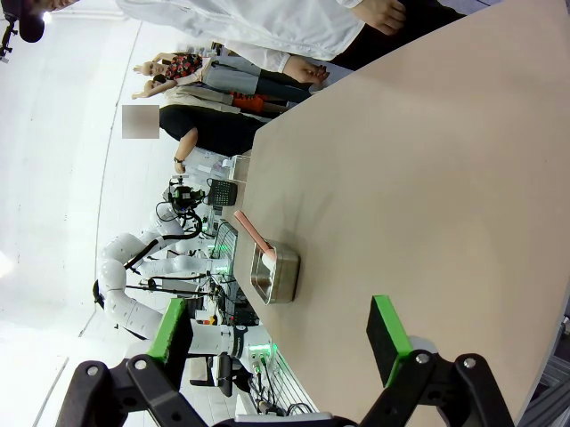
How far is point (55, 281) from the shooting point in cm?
384.5

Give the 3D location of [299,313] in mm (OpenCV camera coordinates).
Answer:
(27, 186, 624)

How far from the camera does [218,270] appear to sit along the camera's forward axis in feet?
7.245

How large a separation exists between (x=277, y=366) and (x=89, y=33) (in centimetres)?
502.6

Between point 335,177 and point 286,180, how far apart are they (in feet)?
0.857

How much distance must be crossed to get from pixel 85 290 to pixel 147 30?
3.937m

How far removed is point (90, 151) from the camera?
12.740 feet

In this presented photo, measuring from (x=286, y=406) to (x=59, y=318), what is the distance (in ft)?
14.963

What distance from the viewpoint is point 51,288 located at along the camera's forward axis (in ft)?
12.524

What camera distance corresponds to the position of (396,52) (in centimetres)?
42.1

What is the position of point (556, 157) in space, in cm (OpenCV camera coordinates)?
(21.9, -5.0, 19.3)

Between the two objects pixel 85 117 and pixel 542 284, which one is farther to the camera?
pixel 85 117

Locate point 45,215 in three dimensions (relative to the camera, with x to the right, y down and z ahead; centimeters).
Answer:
(-342.5, -5.9, 372.6)

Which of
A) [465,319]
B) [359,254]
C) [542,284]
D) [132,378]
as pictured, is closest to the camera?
[132,378]

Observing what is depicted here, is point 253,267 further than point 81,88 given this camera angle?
No

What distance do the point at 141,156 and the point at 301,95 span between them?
2.571m

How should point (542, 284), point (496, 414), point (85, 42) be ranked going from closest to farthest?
1. point (496, 414)
2. point (542, 284)
3. point (85, 42)

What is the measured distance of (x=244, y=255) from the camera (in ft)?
3.706

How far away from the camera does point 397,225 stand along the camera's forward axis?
38.9cm

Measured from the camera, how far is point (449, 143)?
1.042 feet

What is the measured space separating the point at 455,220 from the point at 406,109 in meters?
0.175

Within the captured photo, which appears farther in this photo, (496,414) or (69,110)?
(69,110)

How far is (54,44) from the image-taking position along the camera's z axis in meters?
3.385
